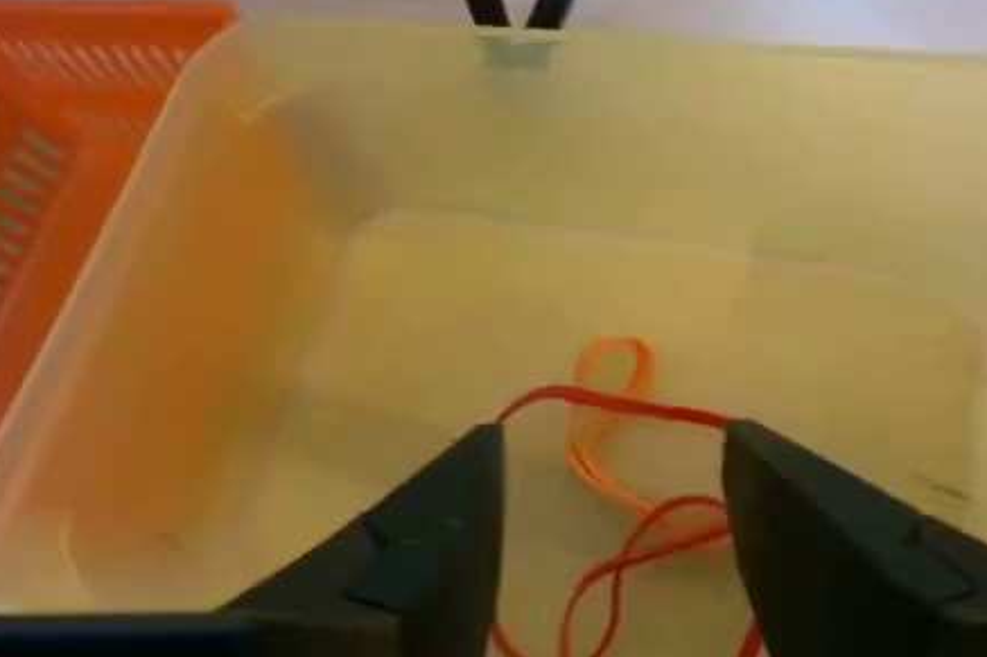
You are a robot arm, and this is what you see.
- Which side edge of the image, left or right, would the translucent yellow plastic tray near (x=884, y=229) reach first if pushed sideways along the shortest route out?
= right
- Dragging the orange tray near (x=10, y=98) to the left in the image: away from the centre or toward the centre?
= away from the centre
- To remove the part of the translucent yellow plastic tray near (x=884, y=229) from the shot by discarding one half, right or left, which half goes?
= right
